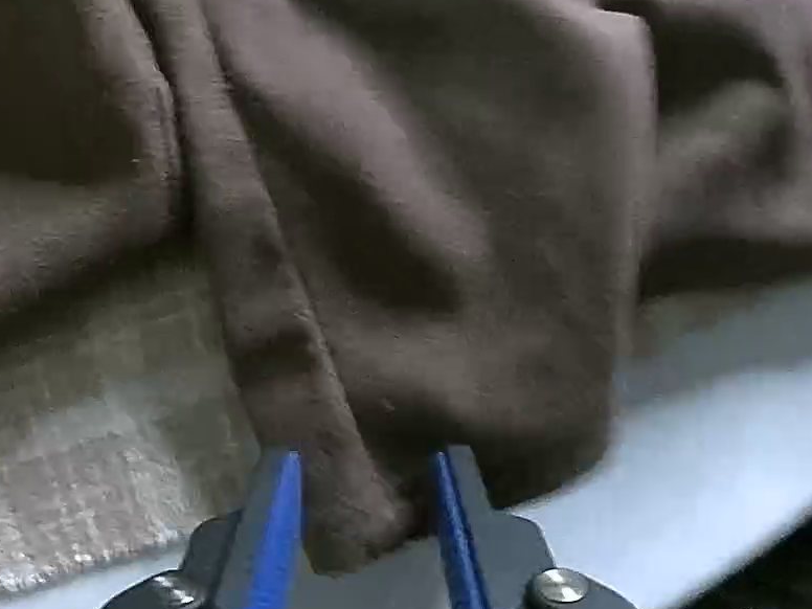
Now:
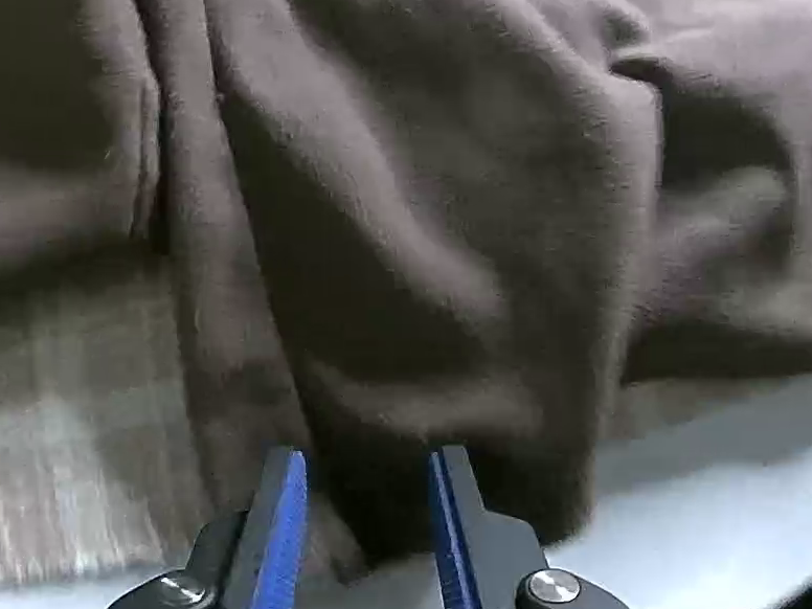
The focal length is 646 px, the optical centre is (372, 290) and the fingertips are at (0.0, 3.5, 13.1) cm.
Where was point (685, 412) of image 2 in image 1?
[704, 322]
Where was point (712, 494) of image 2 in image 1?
[736, 402]
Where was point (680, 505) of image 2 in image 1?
[705, 417]
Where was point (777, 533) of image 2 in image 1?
[805, 436]
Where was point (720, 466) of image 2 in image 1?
[742, 373]
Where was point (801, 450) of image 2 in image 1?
out of view
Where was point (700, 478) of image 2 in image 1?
[723, 386]
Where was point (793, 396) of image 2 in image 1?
[809, 296]
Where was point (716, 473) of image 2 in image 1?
[739, 380]
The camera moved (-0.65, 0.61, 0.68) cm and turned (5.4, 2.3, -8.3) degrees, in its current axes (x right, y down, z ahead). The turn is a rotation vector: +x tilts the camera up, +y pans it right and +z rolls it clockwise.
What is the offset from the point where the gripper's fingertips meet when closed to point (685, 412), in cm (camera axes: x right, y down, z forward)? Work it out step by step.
Match in image 1: (704, 322)
Lens distortion: too large to triangulate
Depth: about 15.5 cm
Right of the camera: about 8.3 cm
Down from the camera: about 3.2 cm
From the fingertips = (right, down, depth) - fingertips = (8.3, 3.2, 15.5) - (0.0, 3.5, 13.1) = (8.3, -0.3, 2.4) cm
Would the fingertips close on that exact spot? no
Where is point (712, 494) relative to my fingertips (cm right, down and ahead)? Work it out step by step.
Match in image 1: (736, 402)
Lens distortion: too large to triangulate
Depth: about 15.3 cm
Right of the camera: about 9.3 cm
Down from the camera: about 5.6 cm
From the fingertips = (right, down, depth) - fingertips = (9.3, 5.6, 15.3) - (0.0, 3.5, 13.1) = (9.3, 2.1, 2.2) cm
Would the fingertips close on that exact spot? no
